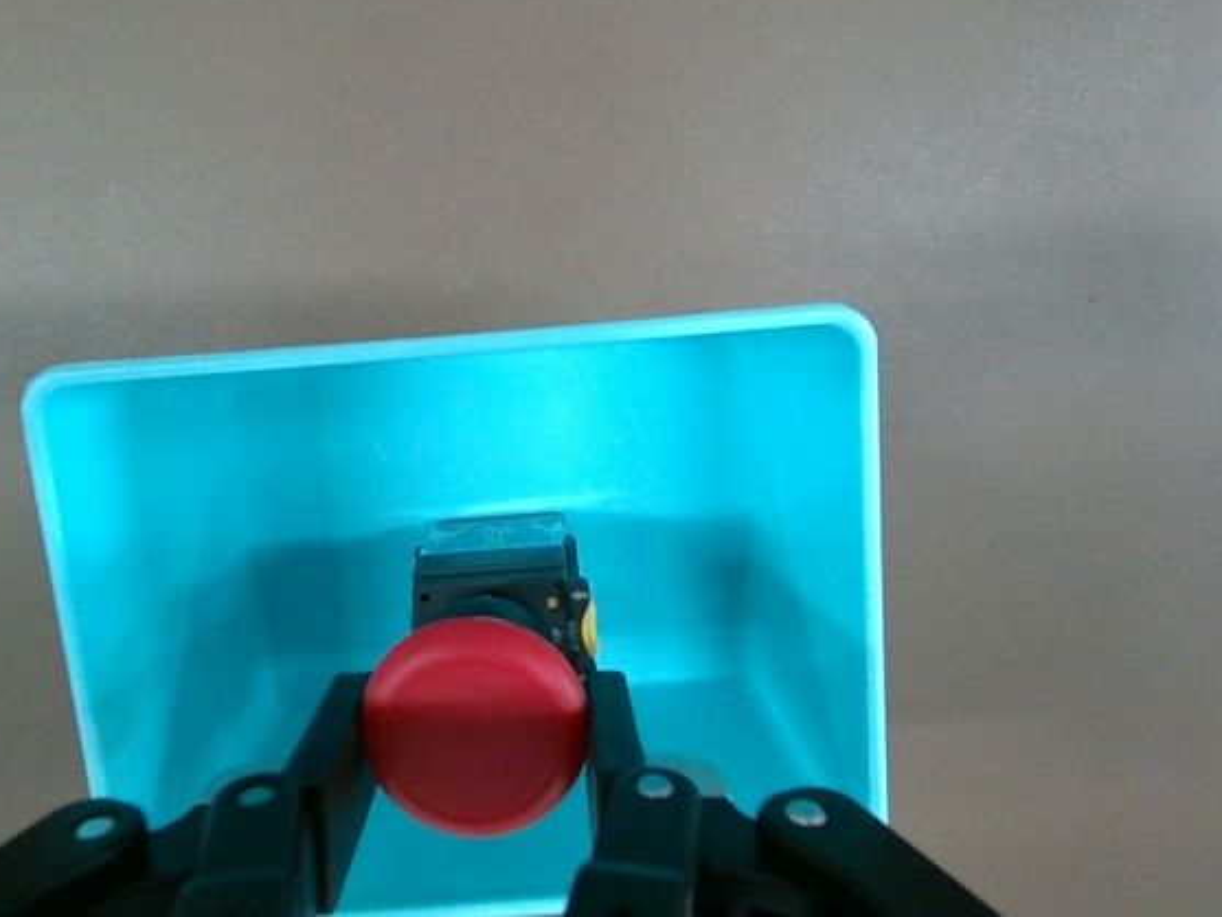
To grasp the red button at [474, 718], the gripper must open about 3.7 cm.
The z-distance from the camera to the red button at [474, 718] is 13.7 cm.
